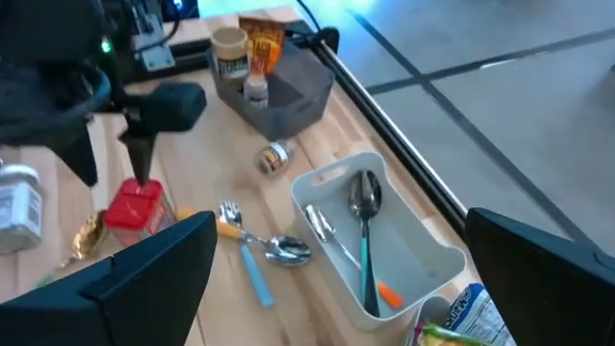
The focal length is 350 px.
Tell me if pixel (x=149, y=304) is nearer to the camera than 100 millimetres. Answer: Yes
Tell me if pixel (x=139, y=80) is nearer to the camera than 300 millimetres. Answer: No
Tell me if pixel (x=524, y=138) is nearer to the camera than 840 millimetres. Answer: No
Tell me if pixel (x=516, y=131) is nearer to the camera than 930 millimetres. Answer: No
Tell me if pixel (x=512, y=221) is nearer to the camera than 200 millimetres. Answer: Yes
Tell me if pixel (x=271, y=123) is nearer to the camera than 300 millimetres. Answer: No
